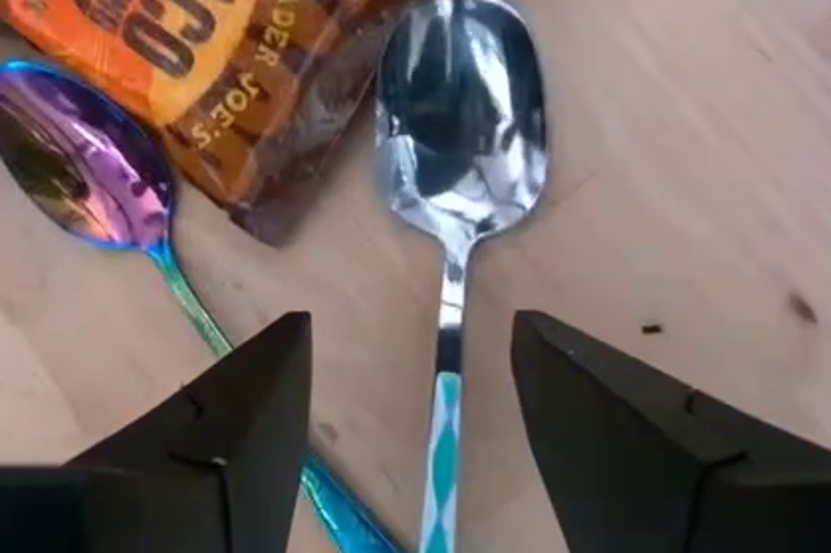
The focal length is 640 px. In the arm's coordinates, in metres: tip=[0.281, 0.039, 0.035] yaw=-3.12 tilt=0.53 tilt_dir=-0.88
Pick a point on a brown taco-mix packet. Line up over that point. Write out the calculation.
Brown taco-mix packet: at (157, 2)
Where the gripper would land: (445, 319)
Offset right in the picture ≈ -0.060 m
Offset up in the picture ≈ 0.069 m
Picture right, in the arm's axes = (cos(yaw), sin(yaw)) = (cos(-3.12), sin(-3.12)) = (-1.000, -0.022)
Picture up, in the arm's axes = (-sin(yaw), cos(yaw)) = (0.022, -1.000)
Move = offset right × picture right + offset up × picture up = -0.060 × (-1.000, -0.022) + 0.069 × (0.022, -1.000) = (0.062, -0.068) m
Target = tip + move = (0.281, 0.039) + (0.062, -0.068) = (0.343, -0.029) m
Length of the move = √(0.062² + (-0.068)²) = 0.092 m
Lined up before moving (within 0.02 m)? 0.092 ≥ 0.02, so no
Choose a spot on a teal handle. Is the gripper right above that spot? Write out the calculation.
Teal handle: at (443, 470)
Where the gripper would land: (445, 319)
Offset right in the picture ≈ -0.001 m
Offset up in the picture ≈ -0.031 m
Picture right, in the arm's axes = (cos(yaw), sin(yaw)) = (cos(-3.12), sin(-3.12)) = (-1.000, -0.022)
Picture up, in the arm's axes = (-sin(yaw), cos(yaw)) = (0.022, -1.000)
Move = offset right × picture right + offset up × picture up = -0.001 × (-1.000, -0.022) + (-0.031) × (0.022, -1.000) = (0.000, 0.031) m
Target = tip + move = (0.281, 0.039) + (0.000, 0.031) = (0.281, 0.070) m
Length of the move = √(0.000² + 0.031²) = 0.031 m
Lined up (within 0.02 m)? 0.031 ≥ 0.02, so no
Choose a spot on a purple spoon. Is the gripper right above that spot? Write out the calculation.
Purple spoon: at (78, 181)
Where the gripper would land: (445, 319)
Offset right in the picture ≈ -0.086 m
Offset up in the picture ≈ 0.031 m
Picture right, in the arm's axes = (cos(yaw), sin(yaw)) = (cos(-3.12), sin(-3.12)) = (-1.000, -0.022)
Picture up, in the arm's axes = (-sin(yaw), cos(yaw)) = (0.022, -1.000)
Move = offset right × picture right + offset up × picture up = -0.086 × (-1.000, -0.022) + 0.031 × (0.022, -1.000) = (0.087, -0.029) m
Target = tip + move = (0.281, 0.039) + (0.087, -0.029) = (0.368, 0.010) m
Length of the move = √(0.087² + (-0.029)²) = 0.092 m
Lined up (within 0.02 m)? 0.092 ≥ 0.02, so no
